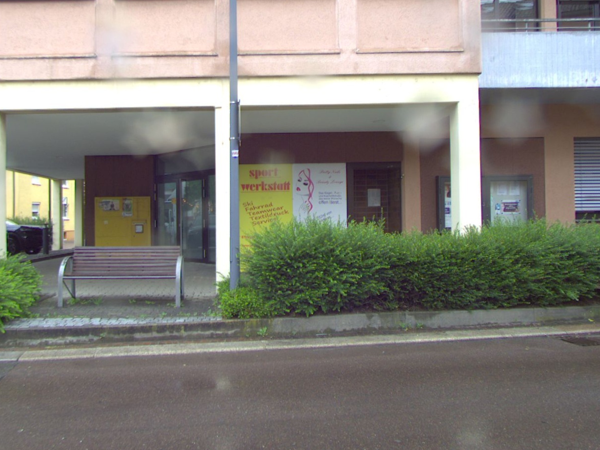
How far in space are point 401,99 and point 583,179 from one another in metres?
5.70

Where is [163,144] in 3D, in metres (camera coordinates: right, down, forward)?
(-3.56, -2.02, 12.37)

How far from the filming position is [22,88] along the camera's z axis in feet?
24.6

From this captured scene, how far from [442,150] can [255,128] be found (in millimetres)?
4107

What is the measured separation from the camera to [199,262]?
39.8ft

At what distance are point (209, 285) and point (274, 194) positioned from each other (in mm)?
2970

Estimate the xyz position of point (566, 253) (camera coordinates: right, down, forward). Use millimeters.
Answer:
(3721, 384, 7663)

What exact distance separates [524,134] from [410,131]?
2415 millimetres

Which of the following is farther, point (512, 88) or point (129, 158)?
point (129, 158)

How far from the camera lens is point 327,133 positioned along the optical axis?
10871 mm

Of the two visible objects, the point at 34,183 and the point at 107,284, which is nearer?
the point at 107,284

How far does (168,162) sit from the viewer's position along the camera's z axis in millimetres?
15854

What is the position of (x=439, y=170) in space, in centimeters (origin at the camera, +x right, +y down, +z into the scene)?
(297, -116, 1124)

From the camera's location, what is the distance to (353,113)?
9428 millimetres

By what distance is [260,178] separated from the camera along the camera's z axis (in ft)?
35.4

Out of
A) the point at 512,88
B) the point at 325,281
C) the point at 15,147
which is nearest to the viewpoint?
the point at 325,281

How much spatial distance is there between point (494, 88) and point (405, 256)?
4.97 m

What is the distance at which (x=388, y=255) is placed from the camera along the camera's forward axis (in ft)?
22.3

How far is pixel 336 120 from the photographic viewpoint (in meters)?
10.0

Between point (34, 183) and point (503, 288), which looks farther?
point (34, 183)

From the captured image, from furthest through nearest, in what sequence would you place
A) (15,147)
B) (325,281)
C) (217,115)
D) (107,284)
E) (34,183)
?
(34,183) > (15,147) > (107,284) > (217,115) > (325,281)

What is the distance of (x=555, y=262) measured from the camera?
302 inches

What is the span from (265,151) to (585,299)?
20.2 feet
